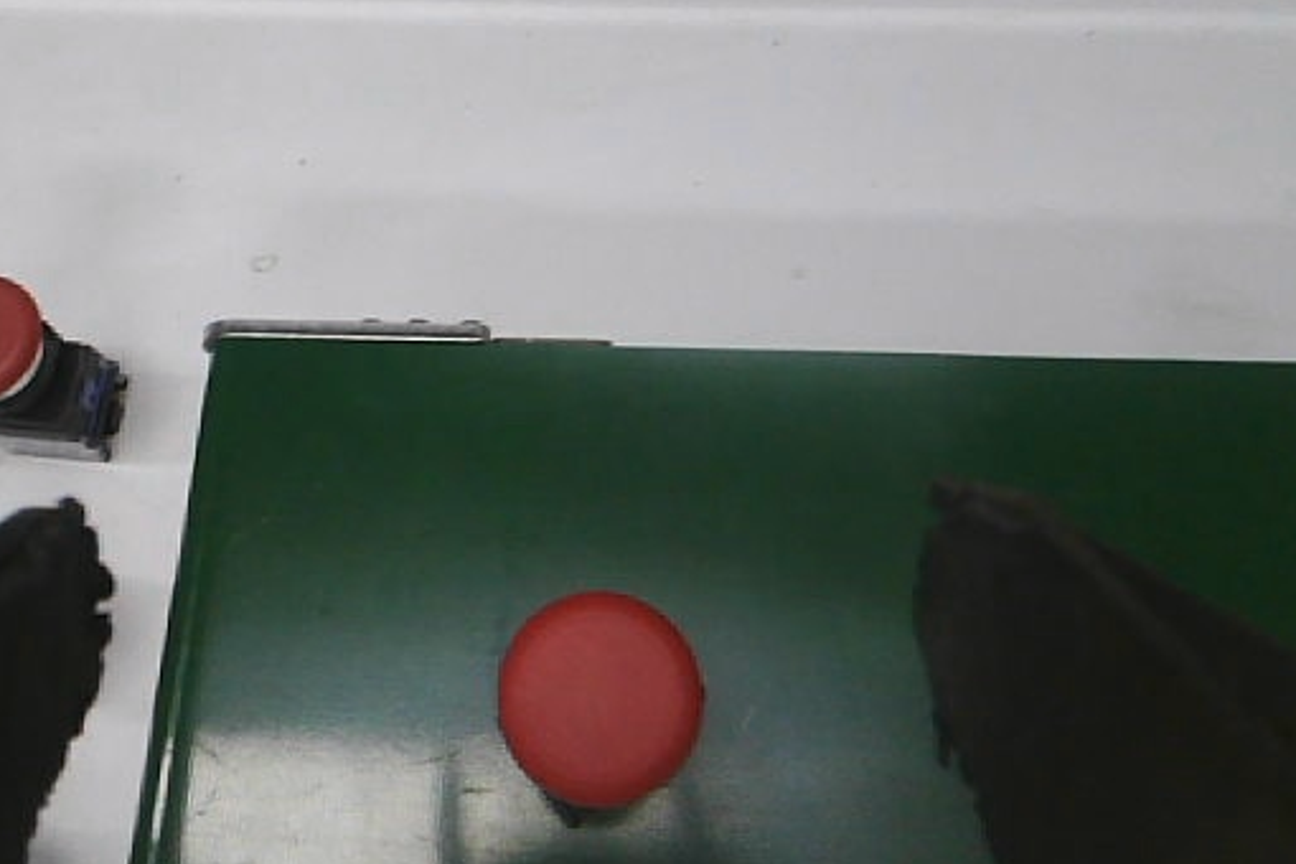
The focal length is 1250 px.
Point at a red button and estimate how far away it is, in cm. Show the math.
Location: (598, 669)
Edge pixels: (602, 593), (602, 806)
Size in pixels = 806 - 593 = 213 px
Real size ≈ 4.2 cm
Depth = focal length · real size / size in pixels = 1250 · 4.2 / 213 = 24.6 cm
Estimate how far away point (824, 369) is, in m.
0.327
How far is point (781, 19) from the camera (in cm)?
45.0
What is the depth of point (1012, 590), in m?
0.098
